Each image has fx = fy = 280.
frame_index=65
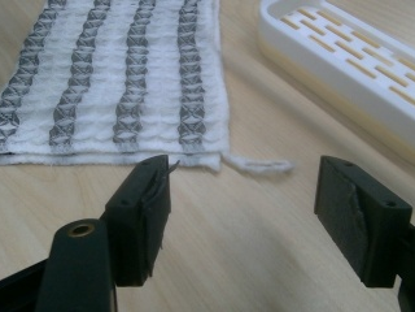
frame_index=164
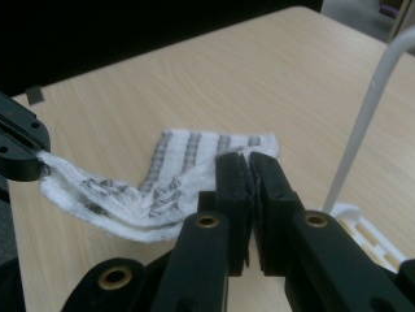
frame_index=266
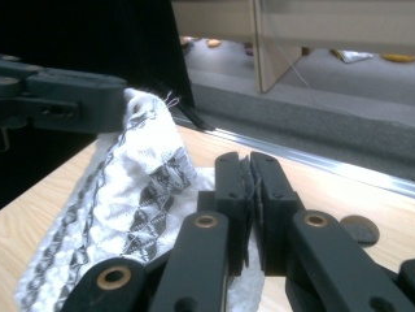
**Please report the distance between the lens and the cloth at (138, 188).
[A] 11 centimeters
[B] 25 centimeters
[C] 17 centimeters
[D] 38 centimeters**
[A] 11 centimeters

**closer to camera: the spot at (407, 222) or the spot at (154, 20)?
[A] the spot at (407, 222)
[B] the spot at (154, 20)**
[A] the spot at (407, 222)

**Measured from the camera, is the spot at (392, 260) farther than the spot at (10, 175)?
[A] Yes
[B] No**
[B] No

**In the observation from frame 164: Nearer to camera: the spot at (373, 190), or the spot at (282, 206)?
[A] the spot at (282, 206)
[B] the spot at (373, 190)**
[A] the spot at (282, 206)

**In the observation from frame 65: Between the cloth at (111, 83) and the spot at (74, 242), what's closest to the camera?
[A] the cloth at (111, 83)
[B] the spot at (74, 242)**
[B] the spot at (74, 242)

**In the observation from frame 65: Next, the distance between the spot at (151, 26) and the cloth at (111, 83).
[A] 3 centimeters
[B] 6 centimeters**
[B] 6 centimeters

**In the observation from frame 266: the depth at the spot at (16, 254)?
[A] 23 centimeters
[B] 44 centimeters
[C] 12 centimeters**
[B] 44 centimeters

